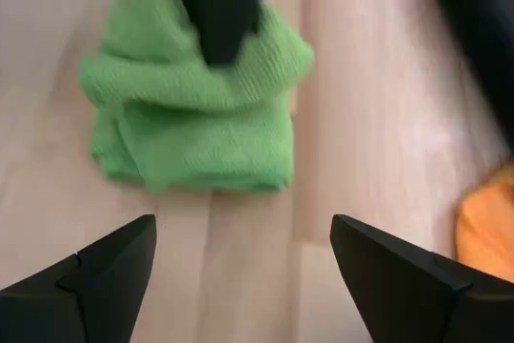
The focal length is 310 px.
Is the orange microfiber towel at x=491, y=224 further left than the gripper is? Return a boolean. False
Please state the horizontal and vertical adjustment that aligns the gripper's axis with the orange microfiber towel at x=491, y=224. Right: 15.3cm / down: 3.8cm.
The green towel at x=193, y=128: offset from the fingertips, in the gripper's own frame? Left: 2.2cm / up: 2.7cm / forward: 3.4cm.
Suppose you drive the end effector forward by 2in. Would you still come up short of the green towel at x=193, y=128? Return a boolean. False
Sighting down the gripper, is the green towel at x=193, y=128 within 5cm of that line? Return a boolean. True
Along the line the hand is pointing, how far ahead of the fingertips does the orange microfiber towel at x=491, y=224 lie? 6.7cm.
